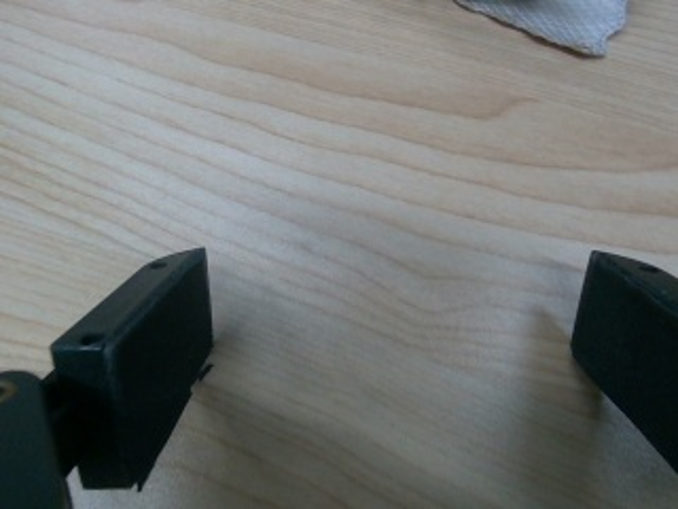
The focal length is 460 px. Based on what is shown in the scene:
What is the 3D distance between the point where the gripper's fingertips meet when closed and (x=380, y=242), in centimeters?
0.9

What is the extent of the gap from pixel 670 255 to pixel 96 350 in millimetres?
123

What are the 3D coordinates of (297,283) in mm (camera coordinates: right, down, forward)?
(-10, 7, 109)

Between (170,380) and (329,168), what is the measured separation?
0.071 metres

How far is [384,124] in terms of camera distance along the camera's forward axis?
0.132m

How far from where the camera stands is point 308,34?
0.494 feet

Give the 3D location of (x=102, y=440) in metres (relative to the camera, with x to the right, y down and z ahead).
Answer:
(-0.031, 0.025, 0.061)

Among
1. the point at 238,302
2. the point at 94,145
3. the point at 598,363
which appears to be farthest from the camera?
the point at 94,145

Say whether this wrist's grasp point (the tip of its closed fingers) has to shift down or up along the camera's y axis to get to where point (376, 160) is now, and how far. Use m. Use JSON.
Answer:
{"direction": "up", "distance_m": 0.032}

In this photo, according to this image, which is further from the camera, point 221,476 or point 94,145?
point 94,145

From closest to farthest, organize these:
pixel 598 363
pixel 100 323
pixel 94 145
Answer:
pixel 100 323 → pixel 598 363 → pixel 94 145

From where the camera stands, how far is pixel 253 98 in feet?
0.451

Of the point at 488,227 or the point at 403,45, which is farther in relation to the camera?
the point at 403,45

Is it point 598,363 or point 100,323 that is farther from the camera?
point 598,363

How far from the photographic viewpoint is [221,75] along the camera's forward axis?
0.143m

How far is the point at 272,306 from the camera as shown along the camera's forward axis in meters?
0.106

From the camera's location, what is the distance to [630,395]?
0.246 ft

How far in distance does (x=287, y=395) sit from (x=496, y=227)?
6.5 centimetres

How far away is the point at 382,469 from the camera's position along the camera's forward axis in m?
0.090

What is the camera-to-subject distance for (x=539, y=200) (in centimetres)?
11.8

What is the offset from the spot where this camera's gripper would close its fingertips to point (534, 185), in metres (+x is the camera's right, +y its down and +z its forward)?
(0.041, -0.025, 0.008)

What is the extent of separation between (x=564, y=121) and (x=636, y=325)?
0.077 meters

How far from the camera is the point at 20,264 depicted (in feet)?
0.371

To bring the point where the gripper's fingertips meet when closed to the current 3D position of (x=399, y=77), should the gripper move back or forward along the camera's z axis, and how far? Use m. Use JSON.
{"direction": "forward", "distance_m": 0.028}

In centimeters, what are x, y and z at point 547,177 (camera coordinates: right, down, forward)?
(5.6, -2.1, 12.2)

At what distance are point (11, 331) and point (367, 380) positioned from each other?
8.1cm

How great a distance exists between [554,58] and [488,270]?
0.080 metres
